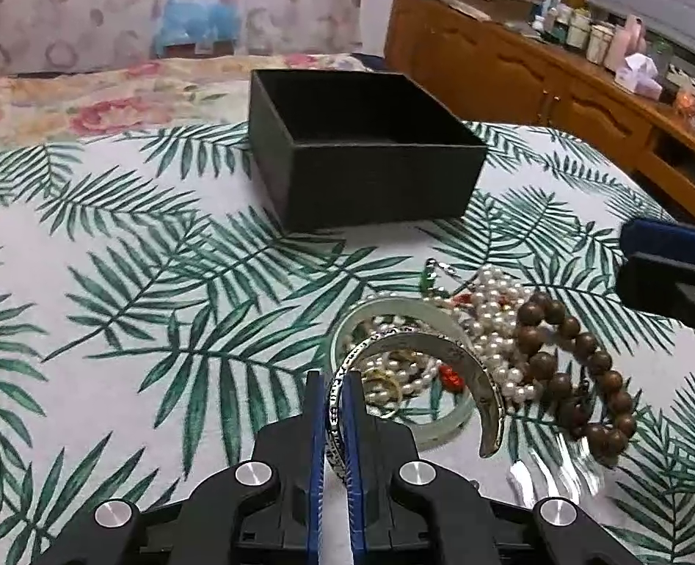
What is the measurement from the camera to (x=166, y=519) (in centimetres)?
7.2

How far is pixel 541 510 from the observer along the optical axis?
6.7cm

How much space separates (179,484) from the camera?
0.147 meters

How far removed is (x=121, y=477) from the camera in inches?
5.63

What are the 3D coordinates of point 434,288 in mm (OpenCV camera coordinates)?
(48, 3, 247)

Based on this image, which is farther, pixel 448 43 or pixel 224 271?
pixel 448 43

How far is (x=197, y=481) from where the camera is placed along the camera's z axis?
150mm

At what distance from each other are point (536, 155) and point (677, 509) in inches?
13.73

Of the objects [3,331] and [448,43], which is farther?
[448,43]

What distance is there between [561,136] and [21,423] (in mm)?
562

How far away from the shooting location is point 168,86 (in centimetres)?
110.6

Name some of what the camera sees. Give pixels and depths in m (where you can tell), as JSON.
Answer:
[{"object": "open black box", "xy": [365, 154], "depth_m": 0.237}, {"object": "palm-print cloth", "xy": [42, 286], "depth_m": 0.197}, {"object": "wooden dresser", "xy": [592, 103], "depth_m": 1.195}, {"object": "silver open bangle", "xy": [464, 407]}]

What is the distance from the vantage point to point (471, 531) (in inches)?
2.49

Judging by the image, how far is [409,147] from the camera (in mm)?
244

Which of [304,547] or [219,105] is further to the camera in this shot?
[219,105]

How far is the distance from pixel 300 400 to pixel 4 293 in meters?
0.167

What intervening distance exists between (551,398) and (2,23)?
2238mm

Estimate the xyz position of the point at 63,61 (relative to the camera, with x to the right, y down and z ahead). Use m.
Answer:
(-1.265, -0.985, 1.547)
